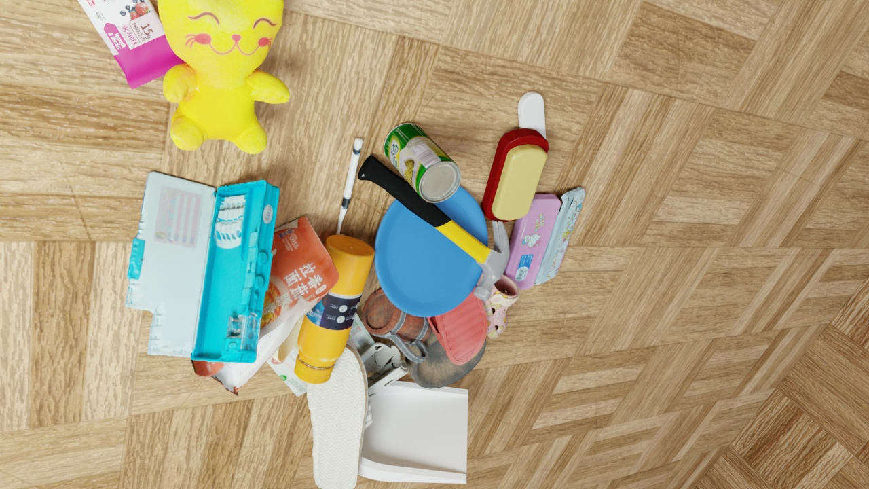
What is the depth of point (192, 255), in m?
0.738
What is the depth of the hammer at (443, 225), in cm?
98.8
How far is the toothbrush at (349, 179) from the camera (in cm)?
92.7
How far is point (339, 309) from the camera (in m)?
0.933
